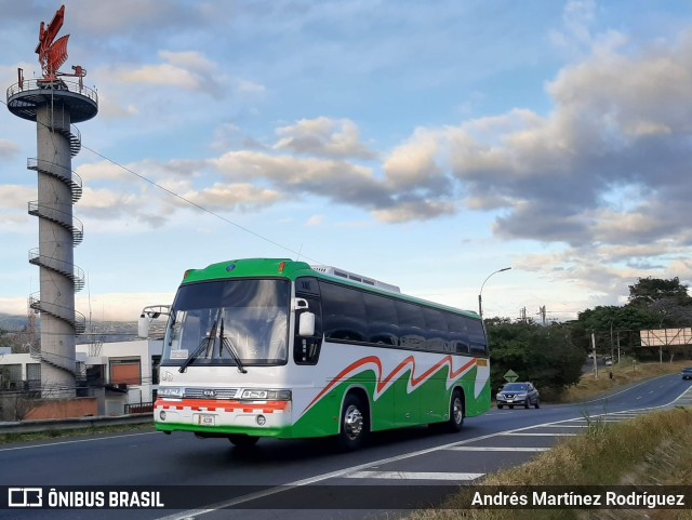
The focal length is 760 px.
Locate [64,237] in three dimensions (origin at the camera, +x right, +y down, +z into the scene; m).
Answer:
(-19.48, -1.57, 52.88)

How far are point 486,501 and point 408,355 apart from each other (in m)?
8.35

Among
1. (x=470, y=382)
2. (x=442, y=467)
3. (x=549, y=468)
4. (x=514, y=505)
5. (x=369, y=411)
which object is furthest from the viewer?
(x=470, y=382)

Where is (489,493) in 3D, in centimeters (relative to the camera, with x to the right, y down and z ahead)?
(147, 239, 782)

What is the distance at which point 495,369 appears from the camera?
6675 cm

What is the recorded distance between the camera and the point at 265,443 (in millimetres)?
14836

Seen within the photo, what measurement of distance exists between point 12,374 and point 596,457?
254ft

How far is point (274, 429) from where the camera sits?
1113 centimetres

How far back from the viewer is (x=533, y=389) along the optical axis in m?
44.3

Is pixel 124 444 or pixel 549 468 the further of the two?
pixel 124 444

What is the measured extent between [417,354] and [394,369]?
1446mm

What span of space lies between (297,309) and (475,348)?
9475 millimetres

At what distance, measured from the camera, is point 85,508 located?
27.5 ft

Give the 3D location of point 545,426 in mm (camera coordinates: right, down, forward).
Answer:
(4998, 4172, 19156)

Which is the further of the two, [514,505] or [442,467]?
[442,467]

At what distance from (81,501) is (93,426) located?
1171cm

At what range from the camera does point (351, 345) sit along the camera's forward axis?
13461mm

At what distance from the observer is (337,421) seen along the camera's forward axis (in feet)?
41.5

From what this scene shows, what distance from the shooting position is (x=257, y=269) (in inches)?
482

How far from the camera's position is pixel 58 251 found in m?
52.5

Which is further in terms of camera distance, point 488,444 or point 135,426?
point 135,426

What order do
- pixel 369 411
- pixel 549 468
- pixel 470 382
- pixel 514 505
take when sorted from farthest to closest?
1. pixel 470 382
2. pixel 369 411
3. pixel 549 468
4. pixel 514 505

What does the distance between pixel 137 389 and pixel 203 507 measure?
62.5 m
